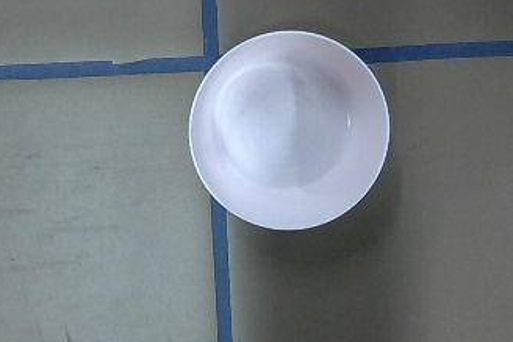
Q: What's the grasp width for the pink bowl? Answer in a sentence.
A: It measures about 12cm.
